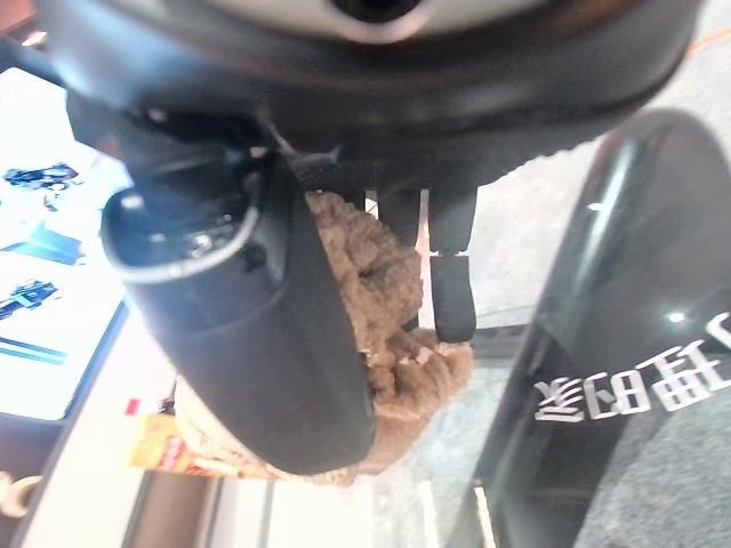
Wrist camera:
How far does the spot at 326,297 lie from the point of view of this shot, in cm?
6.2 cm.
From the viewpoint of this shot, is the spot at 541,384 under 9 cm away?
No.
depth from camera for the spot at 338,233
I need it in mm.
88 mm.
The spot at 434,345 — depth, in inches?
4.4 in.
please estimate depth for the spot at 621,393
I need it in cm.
15.9 cm.
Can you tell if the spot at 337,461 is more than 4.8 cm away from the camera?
Yes.
